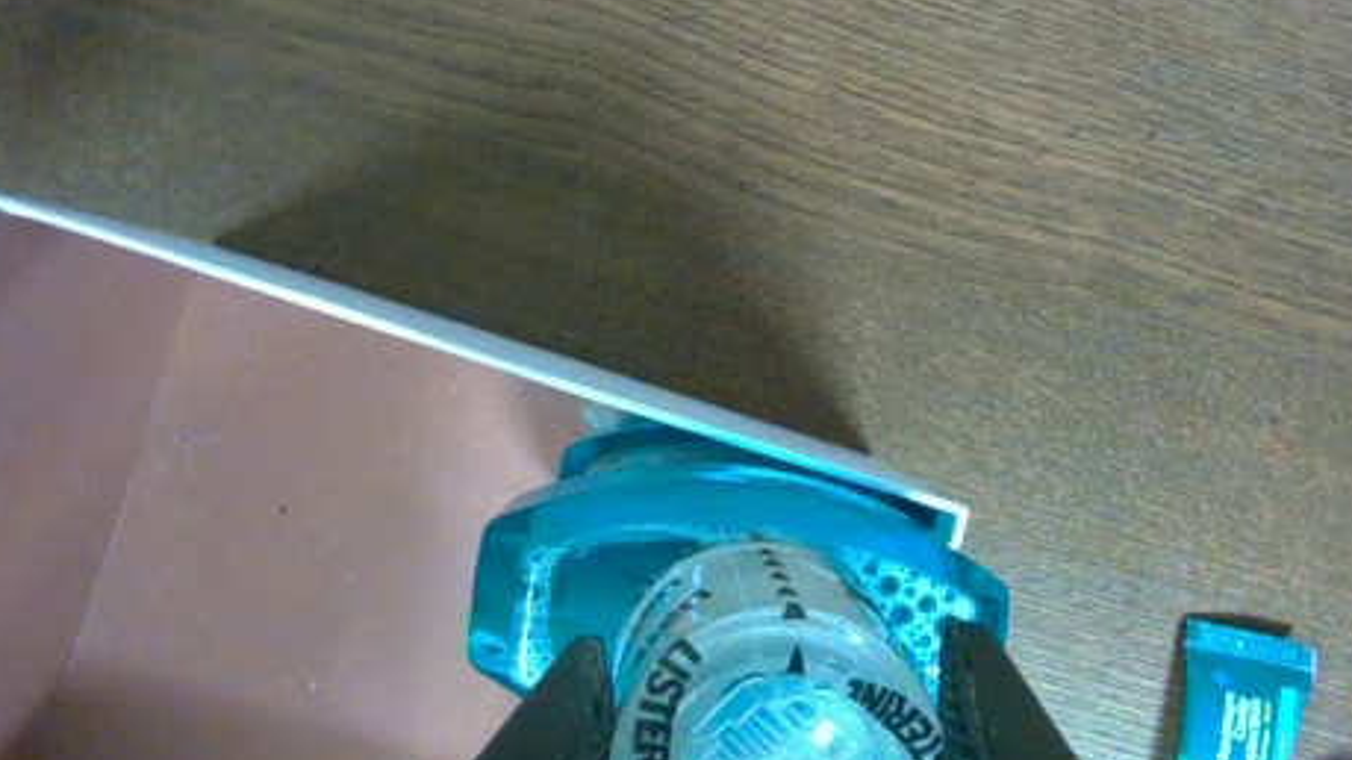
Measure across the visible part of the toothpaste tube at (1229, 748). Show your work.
Real size: about 2.8 cm
Edge pixels: (1183, 744), (1291, 755)
Apparent size = sqrt((1291 - 1183)^2 + (755 - 744)^2) = 109 px
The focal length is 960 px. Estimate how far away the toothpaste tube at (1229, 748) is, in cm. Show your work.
Distance = focal length * real size / apparent size = 960 * 2.8 / 109 = 24.7 cm
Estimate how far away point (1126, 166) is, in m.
0.27
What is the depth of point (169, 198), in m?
0.26
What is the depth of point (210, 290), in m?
0.26
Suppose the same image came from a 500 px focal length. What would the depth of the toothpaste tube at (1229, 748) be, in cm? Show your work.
Distance = focal length * real size / apparent size = 500 * 2.8 / 109 = 12.8 cm
